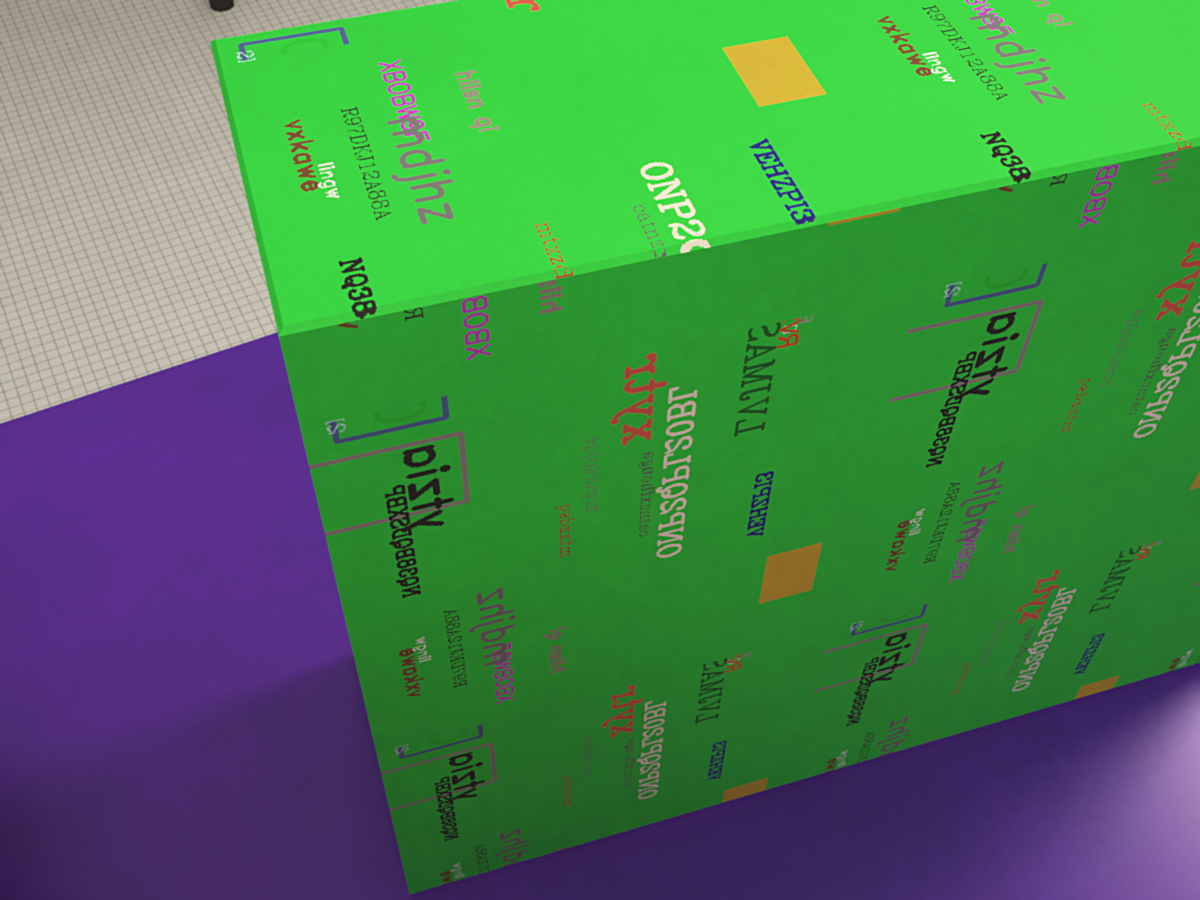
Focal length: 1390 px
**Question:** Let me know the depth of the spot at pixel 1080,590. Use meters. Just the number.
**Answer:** 0.277

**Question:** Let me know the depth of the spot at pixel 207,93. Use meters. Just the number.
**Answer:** 1.506

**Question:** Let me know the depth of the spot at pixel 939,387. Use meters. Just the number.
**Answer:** 0.209

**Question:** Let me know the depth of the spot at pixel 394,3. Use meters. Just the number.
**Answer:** 1.620

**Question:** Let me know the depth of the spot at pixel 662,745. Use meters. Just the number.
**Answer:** 0.272

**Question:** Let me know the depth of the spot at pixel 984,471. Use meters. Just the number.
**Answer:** 0.232

